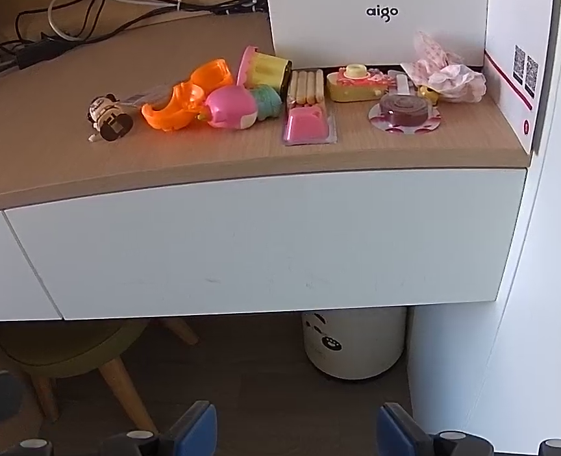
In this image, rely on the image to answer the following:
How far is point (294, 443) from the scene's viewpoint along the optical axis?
937 mm

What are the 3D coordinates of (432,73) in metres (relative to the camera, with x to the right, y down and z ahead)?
(0.128, -0.137, 0.407)

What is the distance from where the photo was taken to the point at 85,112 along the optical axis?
54.0cm

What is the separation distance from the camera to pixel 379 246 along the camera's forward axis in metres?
0.430

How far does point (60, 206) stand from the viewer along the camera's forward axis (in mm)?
424

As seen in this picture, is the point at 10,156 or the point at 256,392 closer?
the point at 10,156

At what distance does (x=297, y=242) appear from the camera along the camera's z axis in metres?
0.434

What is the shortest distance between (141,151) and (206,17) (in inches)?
19.43

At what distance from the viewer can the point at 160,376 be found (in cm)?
109.6

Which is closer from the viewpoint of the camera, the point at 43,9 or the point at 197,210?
the point at 197,210

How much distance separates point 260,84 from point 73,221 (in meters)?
0.208

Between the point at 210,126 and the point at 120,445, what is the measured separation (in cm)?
38.3

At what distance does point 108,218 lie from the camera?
1.410 ft

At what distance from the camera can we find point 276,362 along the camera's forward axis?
3.522 feet

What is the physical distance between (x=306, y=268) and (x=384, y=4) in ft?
0.808

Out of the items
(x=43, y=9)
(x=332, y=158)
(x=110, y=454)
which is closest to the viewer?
(x=110, y=454)

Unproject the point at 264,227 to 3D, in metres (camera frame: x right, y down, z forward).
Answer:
(-0.013, 0.000, 0.426)

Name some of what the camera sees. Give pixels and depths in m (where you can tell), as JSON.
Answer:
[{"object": "green stool", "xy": [74, 346], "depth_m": 0.884}, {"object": "pink packet", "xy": [307, 125], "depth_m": 0.393}, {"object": "leaning card", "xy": [526, 8]}, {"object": "round dark cup", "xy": [403, 113], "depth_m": 0.387}, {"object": "white bin", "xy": [354, 342], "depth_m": 0.824}, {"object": "pink ball", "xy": [230, 110], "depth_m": 0.410}]
